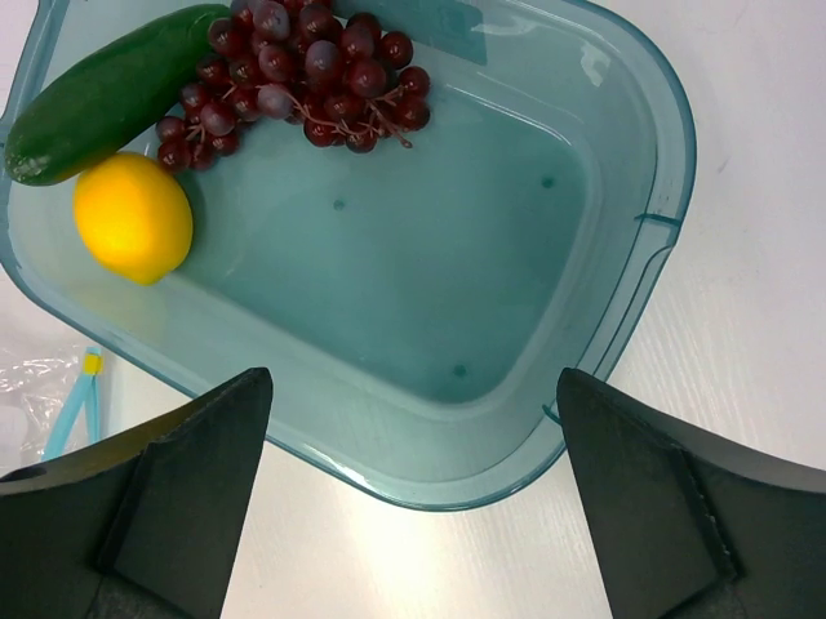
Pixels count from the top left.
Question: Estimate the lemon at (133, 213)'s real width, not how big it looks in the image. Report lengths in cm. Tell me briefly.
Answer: Edge to edge, the lemon at (133, 213) spans 6.7 cm.

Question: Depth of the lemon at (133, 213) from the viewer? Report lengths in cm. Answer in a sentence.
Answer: Looking through the camera, the lemon at (133, 213) is about 30.6 cm away.

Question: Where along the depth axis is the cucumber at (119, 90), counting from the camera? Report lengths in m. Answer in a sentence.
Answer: In camera coordinates, the cucumber at (119, 90) has a depth of 0.296 m.

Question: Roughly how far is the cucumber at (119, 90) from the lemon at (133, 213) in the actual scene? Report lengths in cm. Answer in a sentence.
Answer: The direct distance between the cucumber at (119, 90) and the lemon at (133, 213) works out to 7.1 cm.

